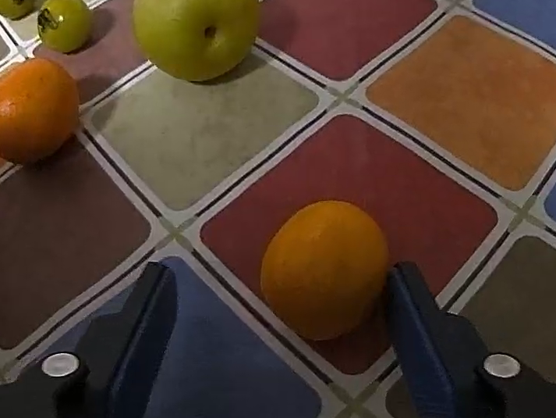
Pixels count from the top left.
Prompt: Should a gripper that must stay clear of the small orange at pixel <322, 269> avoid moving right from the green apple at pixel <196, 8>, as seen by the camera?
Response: Yes.

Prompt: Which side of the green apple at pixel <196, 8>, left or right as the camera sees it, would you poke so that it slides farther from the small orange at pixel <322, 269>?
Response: Right.

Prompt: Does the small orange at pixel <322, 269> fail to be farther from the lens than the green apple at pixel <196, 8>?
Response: Yes.

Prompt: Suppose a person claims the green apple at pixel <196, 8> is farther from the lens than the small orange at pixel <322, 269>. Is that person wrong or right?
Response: Right.

